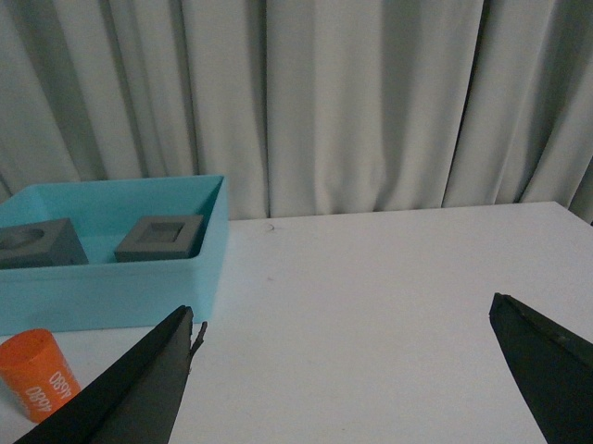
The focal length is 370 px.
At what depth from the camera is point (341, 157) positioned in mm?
627

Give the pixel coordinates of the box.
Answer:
(112, 287)

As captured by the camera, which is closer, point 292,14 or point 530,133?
point 292,14

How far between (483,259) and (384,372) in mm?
267

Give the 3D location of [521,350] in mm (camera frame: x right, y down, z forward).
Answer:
(54, 30, 88)

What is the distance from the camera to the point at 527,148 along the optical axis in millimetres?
648

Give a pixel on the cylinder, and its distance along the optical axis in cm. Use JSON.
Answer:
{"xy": [36, 377], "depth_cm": 32.3}

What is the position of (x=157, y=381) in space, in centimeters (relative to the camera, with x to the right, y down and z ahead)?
(-3.0, 3.4, 7.9)

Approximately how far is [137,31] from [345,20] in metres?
0.282

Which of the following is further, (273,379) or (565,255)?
(565,255)

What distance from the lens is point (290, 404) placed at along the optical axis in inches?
14.29

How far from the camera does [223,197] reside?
56.3 cm

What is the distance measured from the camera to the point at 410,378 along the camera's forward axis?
383 millimetres

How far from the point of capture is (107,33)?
50.1cm

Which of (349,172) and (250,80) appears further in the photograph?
(349,172)

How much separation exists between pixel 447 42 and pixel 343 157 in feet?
0.742

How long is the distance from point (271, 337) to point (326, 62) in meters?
0.385

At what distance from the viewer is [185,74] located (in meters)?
0.543

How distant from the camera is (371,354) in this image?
411mm
